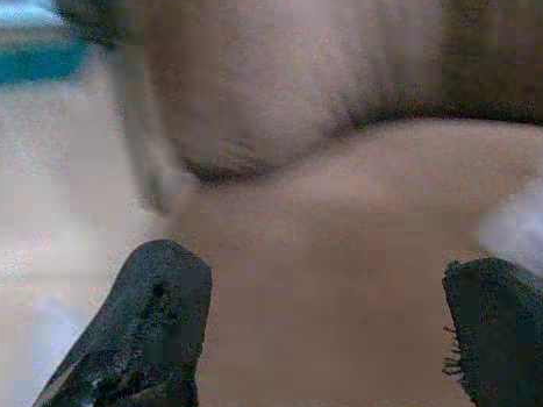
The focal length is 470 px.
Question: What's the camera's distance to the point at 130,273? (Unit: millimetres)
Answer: 79 mm

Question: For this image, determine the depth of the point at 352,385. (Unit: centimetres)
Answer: 27.8 cm

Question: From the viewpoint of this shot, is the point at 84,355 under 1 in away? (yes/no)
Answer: no

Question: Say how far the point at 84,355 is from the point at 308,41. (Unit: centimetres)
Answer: 40.8 cm

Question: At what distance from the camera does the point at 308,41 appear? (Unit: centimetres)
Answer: 43.1 cm

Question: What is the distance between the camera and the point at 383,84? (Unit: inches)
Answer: 19.3 in

